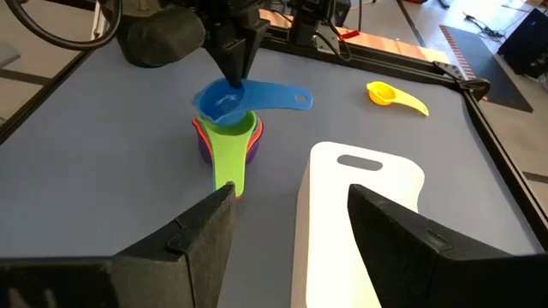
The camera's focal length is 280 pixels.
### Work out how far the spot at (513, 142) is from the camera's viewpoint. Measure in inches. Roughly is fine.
86 inches from the camera.

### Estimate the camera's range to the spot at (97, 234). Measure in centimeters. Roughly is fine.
Looks like 29 centimeters.

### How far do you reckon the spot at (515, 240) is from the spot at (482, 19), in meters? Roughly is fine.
They're about 4.72 meters apart.

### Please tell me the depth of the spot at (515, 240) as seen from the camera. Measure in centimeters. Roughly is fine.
The depth is 38 centimeters.

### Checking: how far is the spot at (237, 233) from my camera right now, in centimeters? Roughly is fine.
Close to 32 centimeters.

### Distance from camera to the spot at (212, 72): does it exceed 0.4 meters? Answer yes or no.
yes

